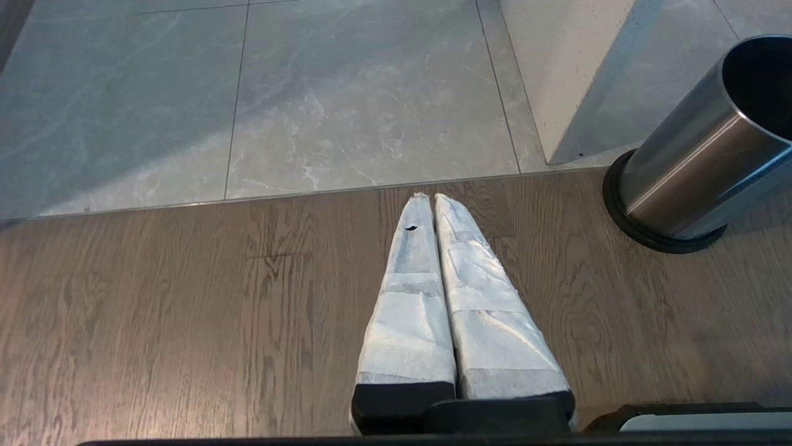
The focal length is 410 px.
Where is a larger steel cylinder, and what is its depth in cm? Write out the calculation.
Pixel: (708, 166)
Opposite edges: (679, 103), (768, 195)
Size in the image = sqrt((768 - 679)^2 + (195 - 103)^2) = 128 px
Real size: about 17.6 cm
Depth = focal length * real size / size in the image = 410 * 17.6 / 128 = 56.4 cm
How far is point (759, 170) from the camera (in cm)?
53.1
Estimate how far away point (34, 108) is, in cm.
93.6
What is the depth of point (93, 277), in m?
0.756
